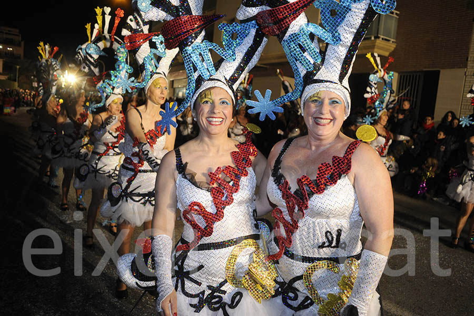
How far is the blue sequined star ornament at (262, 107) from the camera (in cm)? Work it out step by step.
Edges: (248, 110), (283, 110)
Real span ≈ 23.4 cm
Apparent span = 283 - 248 = 35 px
Focal length ≈ 360 px
Distance = focal length · real span / apparent span = 360 · 23.4 / 35 = 240.7 cm
